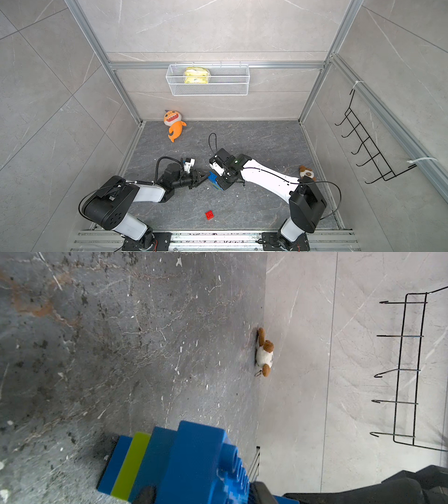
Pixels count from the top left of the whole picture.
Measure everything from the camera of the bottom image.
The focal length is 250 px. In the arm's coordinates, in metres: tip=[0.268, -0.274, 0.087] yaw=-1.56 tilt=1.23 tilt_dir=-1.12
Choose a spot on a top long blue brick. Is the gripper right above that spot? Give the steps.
Top long blue brick: pixel (195, 467)
Going straight down, the gripper lands at: (203, 500)
Error right in the picture ≈ -0.002 m
Error up in the picture ≈ 0.013 m
Picture right, in the arm's axes = (cos(yaw), sin(yaw)) = (cos(-1.56), sin(-1.56)) = (0.011, -1.000)
Picture up, in the arm's axes = (-sin(yaw), cos(yaw)) = (1.000, 0.011)
Move = error right * picture right + error up * picture up = -0.002 * (0.011, -1.000) + 0.013 * (1.000, 0.011) = (0.013, 0.002) m
Goal = tip + move = (0.268, -0.274) + (0.013, 0.002) = (0.281, -0.272) m
Distance to move = sqrt(0.013^2 + 0.002^2) = 0.013 m
Lined up (within 0.02 m)? 0.013 < 0.02, so yes
